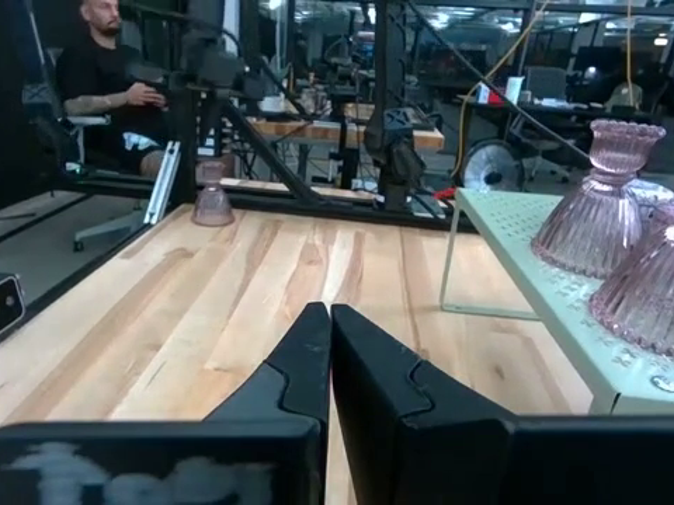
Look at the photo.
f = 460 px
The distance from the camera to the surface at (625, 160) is 29.7 centimeters.
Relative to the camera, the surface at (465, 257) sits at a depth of 65.0 centimeters.
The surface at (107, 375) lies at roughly 35.6 centimeters from the camera.
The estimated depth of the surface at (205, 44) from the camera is 58.2 centimeters.
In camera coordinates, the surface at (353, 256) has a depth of 62.6 centimeters.
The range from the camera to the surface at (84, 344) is 38.7 centimeters.
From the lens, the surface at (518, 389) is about 40.2 centimeters away.
